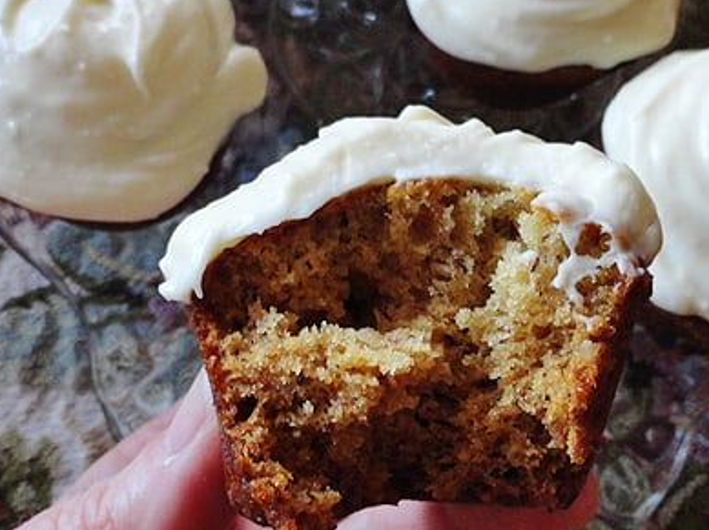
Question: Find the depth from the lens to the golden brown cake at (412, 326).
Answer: 23.8 centimeters

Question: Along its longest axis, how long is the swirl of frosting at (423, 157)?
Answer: 6.6 centimeters

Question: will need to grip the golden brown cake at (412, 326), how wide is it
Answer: 6.6 centimeters

